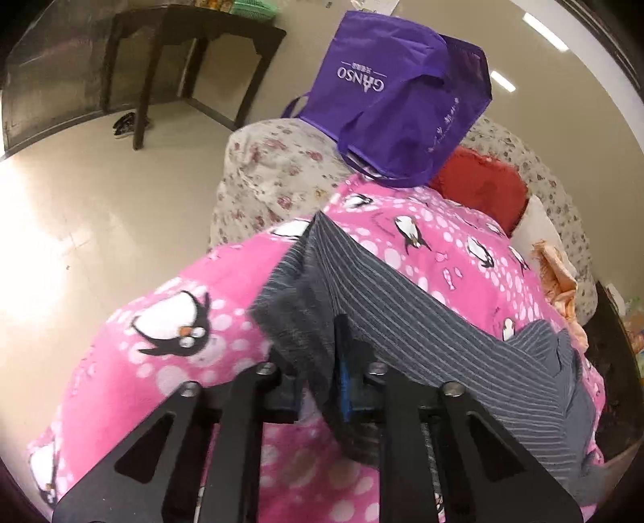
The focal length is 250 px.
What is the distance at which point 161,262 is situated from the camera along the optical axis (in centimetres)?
76.4

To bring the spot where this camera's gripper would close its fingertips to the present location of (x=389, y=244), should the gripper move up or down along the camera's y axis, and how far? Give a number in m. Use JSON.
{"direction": "up", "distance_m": 0.053}

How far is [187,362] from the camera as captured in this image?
96mm

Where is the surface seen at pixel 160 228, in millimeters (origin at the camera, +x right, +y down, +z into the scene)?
(-633, -147, 846)

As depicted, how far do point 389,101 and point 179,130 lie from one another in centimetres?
160.8

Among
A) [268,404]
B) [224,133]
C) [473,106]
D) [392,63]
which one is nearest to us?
[268,404]

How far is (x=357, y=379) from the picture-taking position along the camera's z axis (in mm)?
78

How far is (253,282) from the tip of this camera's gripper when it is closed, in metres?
0.04

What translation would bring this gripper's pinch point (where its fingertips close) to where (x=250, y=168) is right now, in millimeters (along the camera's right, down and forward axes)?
(-124, -211, 288)

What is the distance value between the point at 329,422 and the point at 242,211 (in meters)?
0.42

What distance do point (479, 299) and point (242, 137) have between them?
487 mm

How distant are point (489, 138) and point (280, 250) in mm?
997

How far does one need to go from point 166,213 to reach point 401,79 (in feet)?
3.23

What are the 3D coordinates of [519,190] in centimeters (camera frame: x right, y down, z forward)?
(71.4, -26.4, 64.6)

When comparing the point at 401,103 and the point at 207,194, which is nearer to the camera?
the point at 401,103

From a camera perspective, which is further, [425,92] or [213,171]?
[213,171]

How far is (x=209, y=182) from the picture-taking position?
114.0cm

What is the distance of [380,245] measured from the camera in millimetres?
207

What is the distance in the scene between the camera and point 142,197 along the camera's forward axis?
0.89 metres

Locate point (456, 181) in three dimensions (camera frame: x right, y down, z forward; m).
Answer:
(0.432, -0.263, 0.669)

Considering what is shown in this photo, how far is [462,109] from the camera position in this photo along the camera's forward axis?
0.40 metres

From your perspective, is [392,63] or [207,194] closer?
[392,63]

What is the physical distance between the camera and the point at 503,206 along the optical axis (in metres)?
0.66

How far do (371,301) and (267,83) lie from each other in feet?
6.03

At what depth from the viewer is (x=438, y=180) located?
0.68m

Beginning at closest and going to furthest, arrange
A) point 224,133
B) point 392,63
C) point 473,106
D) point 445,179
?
point 392,63 → point 473,106 → point 445,179 → point 224,133

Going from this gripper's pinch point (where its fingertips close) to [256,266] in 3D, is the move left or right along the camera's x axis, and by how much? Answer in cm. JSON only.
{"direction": "left", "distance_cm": 3.7}
